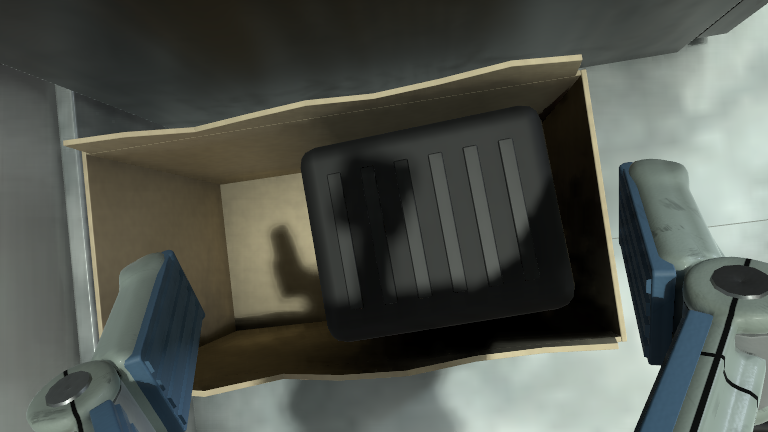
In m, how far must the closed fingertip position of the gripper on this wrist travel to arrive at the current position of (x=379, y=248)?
0.049

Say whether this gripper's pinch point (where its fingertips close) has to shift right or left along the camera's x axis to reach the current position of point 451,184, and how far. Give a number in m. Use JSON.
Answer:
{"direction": "right", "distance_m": 0.021}

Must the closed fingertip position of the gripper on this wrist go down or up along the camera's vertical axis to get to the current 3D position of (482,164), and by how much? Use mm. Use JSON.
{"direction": "up", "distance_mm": 27}

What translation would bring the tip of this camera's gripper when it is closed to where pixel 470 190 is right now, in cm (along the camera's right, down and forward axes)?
(2.7, -1.8, 4.6)

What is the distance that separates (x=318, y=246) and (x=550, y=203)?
0.081 m

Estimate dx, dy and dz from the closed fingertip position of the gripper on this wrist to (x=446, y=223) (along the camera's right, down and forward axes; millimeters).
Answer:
(19, -7, 47)

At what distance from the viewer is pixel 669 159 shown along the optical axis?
0.298m

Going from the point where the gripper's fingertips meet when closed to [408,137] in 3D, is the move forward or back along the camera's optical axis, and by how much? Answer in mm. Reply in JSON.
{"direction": "forward", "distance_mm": 52}

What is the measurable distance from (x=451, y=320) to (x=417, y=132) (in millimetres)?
66

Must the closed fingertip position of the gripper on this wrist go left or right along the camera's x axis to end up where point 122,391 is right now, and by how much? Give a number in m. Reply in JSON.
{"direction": "left", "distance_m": 0.050}

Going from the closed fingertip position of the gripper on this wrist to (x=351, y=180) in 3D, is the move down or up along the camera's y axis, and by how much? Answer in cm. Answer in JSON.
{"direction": "up", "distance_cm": 2.2}

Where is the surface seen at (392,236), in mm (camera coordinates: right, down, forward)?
(3, 7, 177)

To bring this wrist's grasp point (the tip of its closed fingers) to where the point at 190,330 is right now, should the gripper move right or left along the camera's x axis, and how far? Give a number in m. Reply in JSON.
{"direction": "left", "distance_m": 0.050}

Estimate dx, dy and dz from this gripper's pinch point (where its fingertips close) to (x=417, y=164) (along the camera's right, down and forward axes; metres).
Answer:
(0.009, -0.027, 0.050)

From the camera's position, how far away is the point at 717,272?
79mm

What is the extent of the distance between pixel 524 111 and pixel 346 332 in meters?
0.098

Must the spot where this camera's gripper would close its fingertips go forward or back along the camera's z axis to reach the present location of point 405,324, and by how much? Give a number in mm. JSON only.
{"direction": "forward", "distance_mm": 49}

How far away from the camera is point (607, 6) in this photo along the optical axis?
0.724ft

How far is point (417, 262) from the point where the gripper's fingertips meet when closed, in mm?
49

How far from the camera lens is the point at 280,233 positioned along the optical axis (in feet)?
1.063
